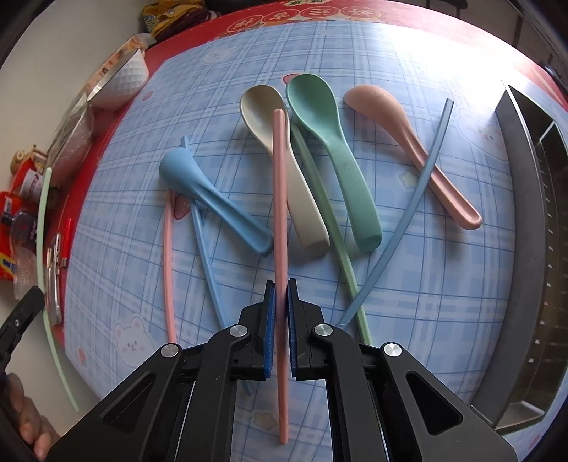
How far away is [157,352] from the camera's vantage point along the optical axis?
6.0 cm

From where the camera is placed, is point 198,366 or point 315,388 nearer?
point 198,366

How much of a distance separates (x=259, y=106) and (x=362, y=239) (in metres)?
0.13

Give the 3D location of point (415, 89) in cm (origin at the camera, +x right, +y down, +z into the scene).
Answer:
(12.5, -13.7, 14.0)

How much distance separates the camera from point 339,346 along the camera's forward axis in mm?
68

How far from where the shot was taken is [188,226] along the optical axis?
162mm

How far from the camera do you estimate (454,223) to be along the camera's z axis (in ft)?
0.36

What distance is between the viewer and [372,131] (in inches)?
5.54

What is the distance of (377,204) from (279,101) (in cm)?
10.9

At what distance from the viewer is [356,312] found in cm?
11.1

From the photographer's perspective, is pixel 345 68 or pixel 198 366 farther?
pixel 345 68

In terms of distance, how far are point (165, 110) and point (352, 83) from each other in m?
0.23

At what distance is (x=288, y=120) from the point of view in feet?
0.49

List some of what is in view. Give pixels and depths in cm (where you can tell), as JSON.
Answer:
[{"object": "beige spoon", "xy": [305, 215], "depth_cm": 12.1}, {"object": "pink chopstick", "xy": [279, 185], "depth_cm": 12.0}, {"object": "worktop", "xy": [443, 302], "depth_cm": 10.1}, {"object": "metal holder", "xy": [524, 249]}]

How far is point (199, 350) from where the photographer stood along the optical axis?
0.07m

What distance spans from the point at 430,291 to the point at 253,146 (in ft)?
0.54

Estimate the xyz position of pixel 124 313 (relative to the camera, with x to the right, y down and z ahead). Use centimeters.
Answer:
(-14.9, 7.4, 16.2)

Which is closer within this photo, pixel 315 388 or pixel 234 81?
pixel 315 388
